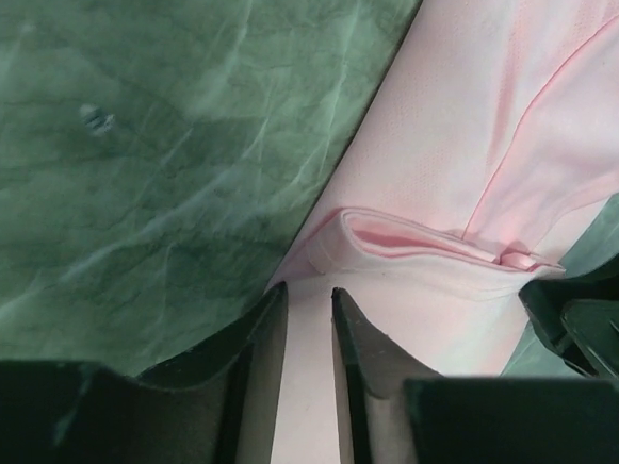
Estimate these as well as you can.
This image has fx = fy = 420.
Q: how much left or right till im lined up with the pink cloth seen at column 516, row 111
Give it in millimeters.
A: Right 85 millimeters.
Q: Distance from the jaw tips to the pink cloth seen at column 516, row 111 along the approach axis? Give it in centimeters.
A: 7.4 centimeters.
